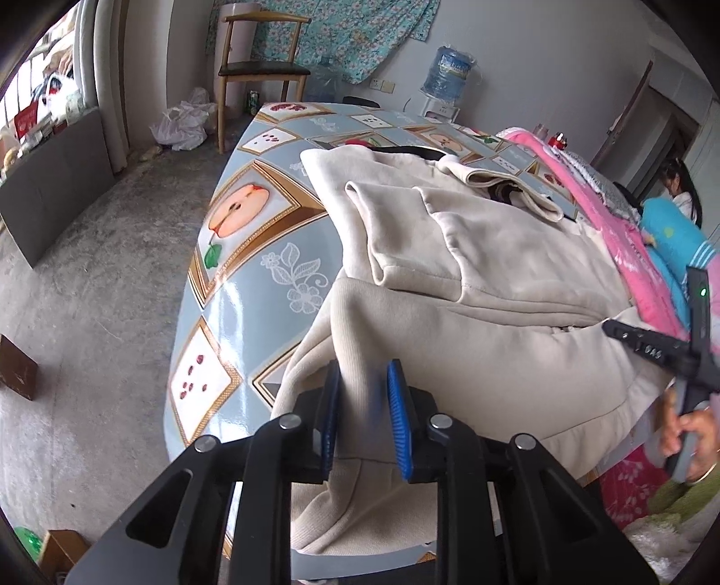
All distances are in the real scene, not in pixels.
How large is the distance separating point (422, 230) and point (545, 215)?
0.814 ft

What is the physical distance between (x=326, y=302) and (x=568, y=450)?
0.638 ft

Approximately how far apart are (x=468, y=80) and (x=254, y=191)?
2016 millimetres

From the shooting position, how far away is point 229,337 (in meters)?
0.15

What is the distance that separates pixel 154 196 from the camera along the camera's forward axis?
2.562ft

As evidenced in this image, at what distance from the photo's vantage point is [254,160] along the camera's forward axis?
261 mm

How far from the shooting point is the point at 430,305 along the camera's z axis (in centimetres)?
16.0

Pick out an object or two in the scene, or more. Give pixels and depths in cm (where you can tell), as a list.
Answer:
- person (681,191)
- water jug (447,72)
- patterned table (252,252): 18.4 cm
- large beige jacket (486,270): 20.2 cm
- wooden chair (261,67)

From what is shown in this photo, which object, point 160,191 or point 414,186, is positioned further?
point 160,191

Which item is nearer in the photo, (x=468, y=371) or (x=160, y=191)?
(x=468, y=371)

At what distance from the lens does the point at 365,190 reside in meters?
0.20

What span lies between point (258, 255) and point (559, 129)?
8.903ft

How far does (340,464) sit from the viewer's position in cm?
9.9

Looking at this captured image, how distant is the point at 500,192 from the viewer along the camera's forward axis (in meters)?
0.33

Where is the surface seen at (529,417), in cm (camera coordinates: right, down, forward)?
(10.3, 7.0, 13.5)

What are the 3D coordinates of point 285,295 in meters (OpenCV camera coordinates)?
(-0.046, -0.004, 0.165)

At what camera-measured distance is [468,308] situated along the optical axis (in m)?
0.18

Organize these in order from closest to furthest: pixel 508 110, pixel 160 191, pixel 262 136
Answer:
pixel 262 136 < pixel 160 191 < pixel 508 110
